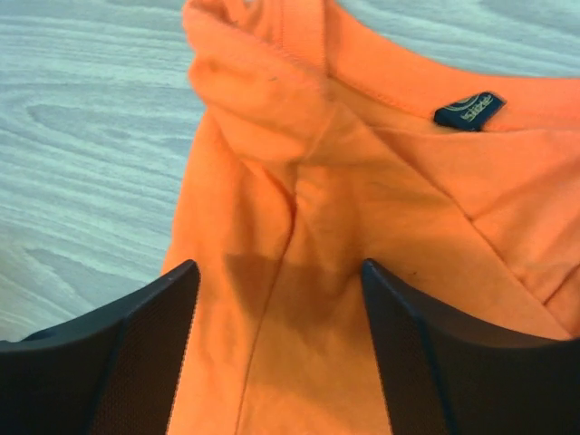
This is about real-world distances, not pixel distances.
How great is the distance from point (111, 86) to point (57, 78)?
45mm

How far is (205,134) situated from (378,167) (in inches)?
3.12

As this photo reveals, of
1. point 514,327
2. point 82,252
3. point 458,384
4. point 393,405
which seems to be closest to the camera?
point 458,384

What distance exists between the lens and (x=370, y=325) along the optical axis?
0.457 feet

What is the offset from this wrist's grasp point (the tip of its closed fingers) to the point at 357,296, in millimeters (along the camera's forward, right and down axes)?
(4, 34, 14)

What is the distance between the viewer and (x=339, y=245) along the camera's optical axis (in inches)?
5.87

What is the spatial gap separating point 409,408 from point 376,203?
0.08m

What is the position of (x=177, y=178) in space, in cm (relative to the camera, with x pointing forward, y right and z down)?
(18.9, -6.1, -2.2)

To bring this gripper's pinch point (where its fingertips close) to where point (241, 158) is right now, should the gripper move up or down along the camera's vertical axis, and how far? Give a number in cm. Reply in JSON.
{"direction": "up", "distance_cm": 4.7}

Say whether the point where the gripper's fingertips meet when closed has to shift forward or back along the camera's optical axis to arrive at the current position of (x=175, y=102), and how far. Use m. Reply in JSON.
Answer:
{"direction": "forward", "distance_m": 0.036}

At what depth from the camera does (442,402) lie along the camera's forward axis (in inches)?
2.81

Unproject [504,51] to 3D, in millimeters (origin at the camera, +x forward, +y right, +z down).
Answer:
(129, 78, -62)

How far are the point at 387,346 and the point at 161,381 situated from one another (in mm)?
71

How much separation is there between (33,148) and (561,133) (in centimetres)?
28.5

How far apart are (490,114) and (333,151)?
0.06 m

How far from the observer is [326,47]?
0.15 m

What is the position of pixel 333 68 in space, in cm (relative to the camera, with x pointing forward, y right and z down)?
(15.1, 1.7, -6.4)

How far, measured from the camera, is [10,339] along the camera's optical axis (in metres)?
0.26

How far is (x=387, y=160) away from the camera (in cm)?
13.5

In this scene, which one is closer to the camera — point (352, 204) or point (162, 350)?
point (162, 350)

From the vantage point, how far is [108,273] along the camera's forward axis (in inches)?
8.50

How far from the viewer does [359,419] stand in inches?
6.16

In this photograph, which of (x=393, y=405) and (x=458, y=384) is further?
(x=393, y=405)

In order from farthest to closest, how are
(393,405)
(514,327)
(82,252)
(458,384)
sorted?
1. (82,252)
2. (514,327)
3. (393,405)
4. (458,384)

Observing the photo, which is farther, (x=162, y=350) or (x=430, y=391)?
(x=162, y=350)

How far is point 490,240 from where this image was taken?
5.24 inches

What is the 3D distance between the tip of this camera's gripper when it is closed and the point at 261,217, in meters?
0.02
